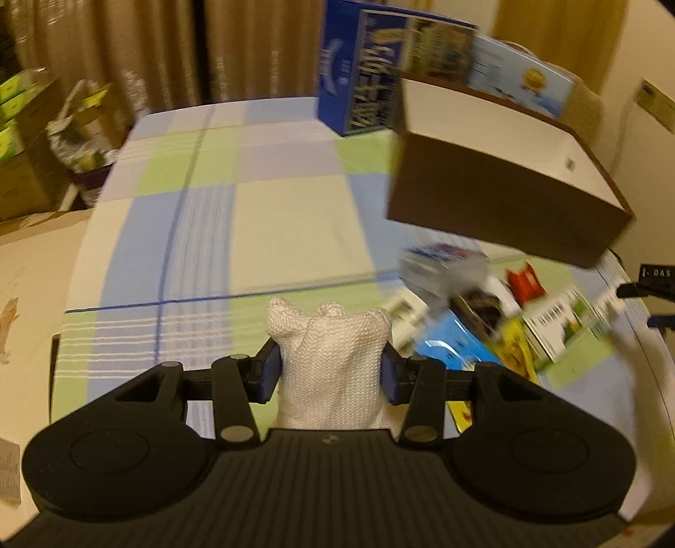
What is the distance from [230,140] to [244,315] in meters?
0.318

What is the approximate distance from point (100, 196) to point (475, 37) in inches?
28.59

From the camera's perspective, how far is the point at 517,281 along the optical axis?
11.91 inches

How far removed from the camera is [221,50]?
1104mm

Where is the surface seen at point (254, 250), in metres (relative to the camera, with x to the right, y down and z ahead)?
(-0.081, -0.018, 0.328)

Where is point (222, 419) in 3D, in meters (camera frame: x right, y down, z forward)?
(-0.025, 0.036, 0.066)

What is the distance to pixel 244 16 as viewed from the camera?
1025 mm

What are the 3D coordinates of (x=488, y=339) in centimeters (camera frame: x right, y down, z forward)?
(14.1, 6.3, 25.0)

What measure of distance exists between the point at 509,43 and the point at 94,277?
2.707 feet

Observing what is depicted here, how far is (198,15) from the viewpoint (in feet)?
3.164

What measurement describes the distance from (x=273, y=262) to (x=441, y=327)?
0.579ft

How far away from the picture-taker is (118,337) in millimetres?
248

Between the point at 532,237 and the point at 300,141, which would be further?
the point at 300,141

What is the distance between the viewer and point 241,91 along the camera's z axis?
1.316 meters

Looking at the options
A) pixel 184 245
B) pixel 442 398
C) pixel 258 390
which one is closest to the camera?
pixel 442 398

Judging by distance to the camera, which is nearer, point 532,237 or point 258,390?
point 258,390

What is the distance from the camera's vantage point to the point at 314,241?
13.49 inches

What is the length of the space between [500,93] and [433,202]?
396 millimetres

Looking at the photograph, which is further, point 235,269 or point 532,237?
point 532,237

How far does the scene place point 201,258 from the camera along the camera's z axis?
12.41 inches

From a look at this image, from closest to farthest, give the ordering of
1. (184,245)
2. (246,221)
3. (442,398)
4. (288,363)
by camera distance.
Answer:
(442,398), (288,363), (184,245), (246,221)

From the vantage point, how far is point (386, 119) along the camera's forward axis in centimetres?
50.2

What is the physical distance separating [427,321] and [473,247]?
0.481 feet
